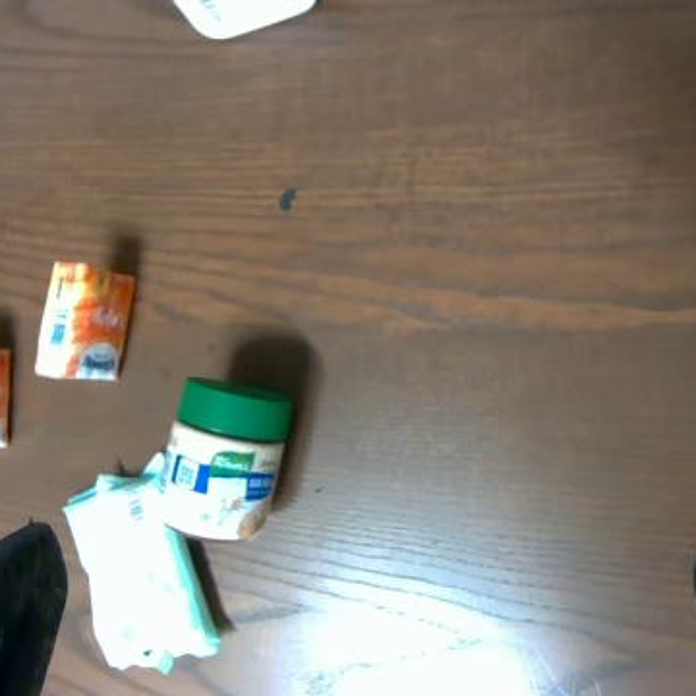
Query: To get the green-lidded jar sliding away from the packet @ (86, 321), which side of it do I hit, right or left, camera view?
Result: Left.
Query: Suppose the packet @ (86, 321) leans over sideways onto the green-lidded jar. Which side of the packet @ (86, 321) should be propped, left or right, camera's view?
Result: Right.
